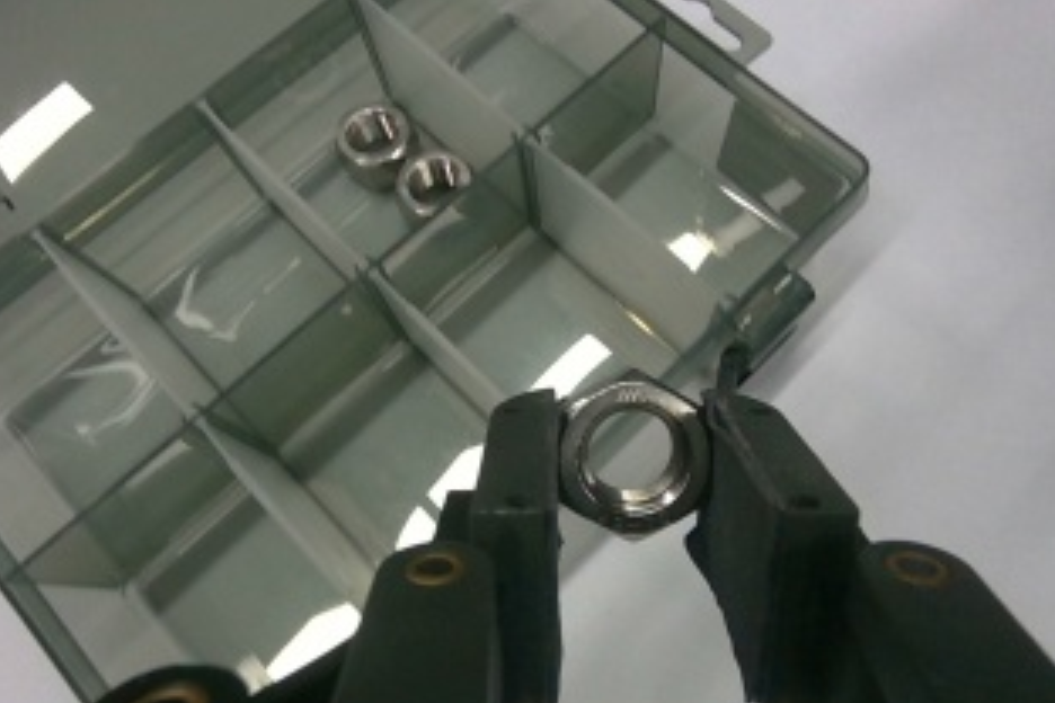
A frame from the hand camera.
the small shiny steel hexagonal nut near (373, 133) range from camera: 8.3 inches.
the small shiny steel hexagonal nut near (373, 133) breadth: 0.8 inches.
